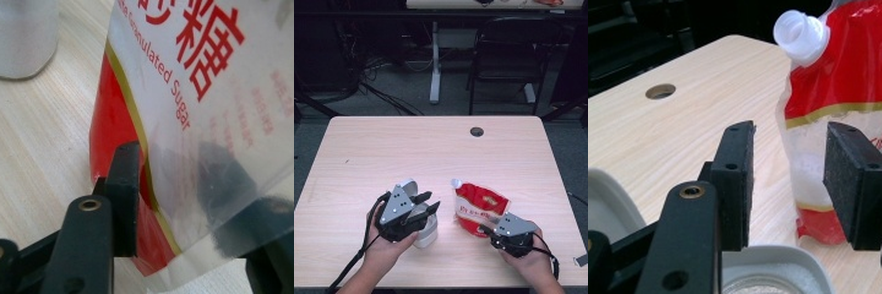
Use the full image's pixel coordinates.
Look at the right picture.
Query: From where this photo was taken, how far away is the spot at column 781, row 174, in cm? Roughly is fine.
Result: 33
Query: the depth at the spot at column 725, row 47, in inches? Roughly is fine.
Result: 25
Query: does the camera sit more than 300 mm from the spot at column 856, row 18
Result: no
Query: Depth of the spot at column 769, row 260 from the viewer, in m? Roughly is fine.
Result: 0.16
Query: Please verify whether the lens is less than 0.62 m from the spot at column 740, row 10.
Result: no
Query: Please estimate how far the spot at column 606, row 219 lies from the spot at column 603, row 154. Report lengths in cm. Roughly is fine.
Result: 29
